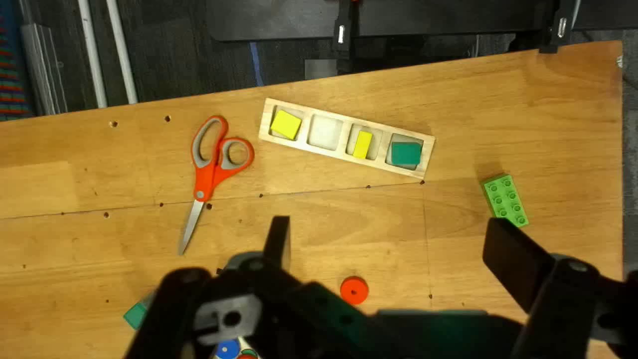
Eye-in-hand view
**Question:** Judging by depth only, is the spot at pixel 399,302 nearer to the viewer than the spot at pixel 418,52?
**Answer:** Yes

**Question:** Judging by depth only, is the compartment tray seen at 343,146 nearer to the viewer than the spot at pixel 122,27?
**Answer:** Yes

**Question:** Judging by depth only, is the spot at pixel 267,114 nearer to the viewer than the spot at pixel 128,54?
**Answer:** Yes

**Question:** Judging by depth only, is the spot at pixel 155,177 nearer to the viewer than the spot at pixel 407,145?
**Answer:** No

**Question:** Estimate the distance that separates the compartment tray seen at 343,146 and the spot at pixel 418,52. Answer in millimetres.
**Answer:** 682 millimeters

